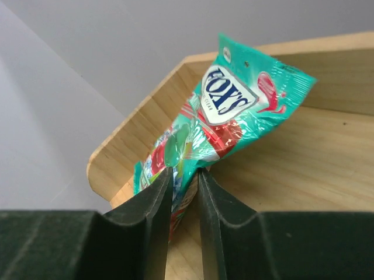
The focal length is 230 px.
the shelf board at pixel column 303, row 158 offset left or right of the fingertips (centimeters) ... right: 8.0
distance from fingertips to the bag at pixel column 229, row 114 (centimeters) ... 4.8
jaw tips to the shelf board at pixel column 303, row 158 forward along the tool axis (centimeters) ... 1.0
